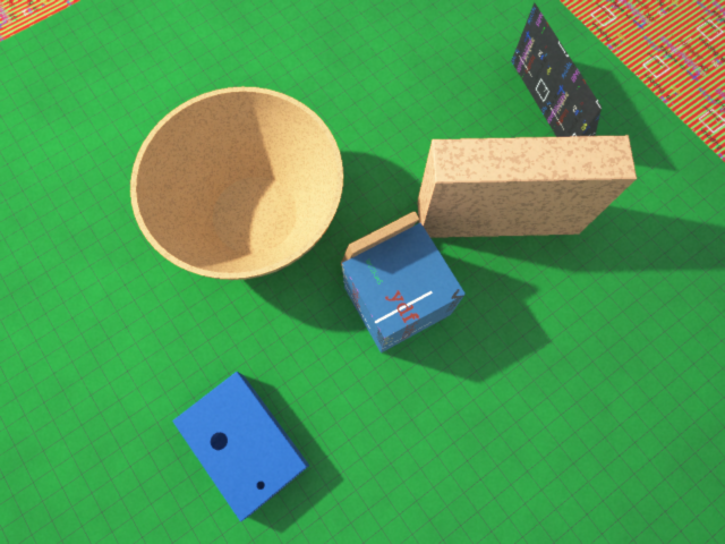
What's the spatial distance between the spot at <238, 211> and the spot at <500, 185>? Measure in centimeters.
21.7
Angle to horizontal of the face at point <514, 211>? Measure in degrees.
90
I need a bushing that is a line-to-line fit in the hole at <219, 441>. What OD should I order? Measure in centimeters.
1.2
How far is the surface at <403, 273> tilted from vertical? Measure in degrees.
90
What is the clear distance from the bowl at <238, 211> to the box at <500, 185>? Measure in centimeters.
6.1
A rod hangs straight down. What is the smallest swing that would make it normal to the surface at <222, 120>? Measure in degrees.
64
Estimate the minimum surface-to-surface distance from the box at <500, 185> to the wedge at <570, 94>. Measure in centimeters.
4.2
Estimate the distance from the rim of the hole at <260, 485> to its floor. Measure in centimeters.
0.8
